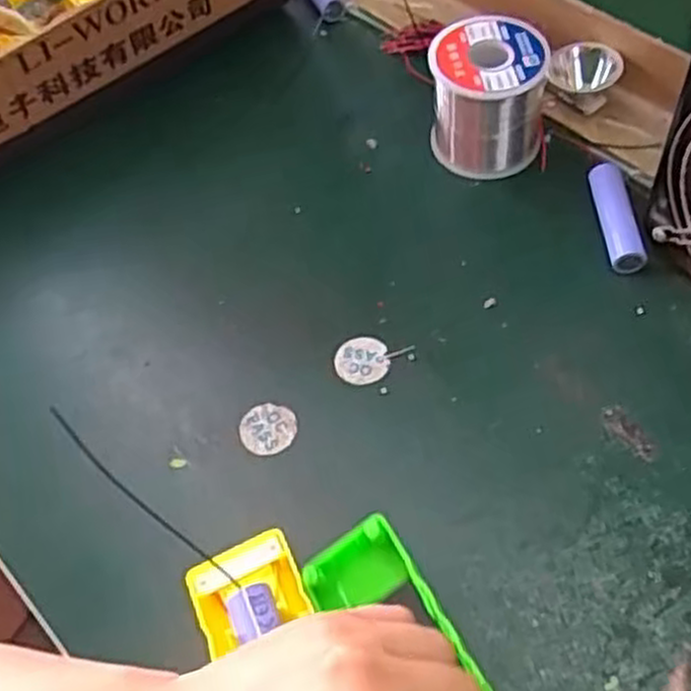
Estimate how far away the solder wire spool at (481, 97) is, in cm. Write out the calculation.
Edge pixels: (489, 15), (489, 181)
Actual size ≈ 9.7 cm
Size in pixels = 181 - 15 = 166 px
Focal length ≈ 810 px
Depth = focal length × actual size / size in pixels = 810 × 9.7 / 166 = 47.3 cm
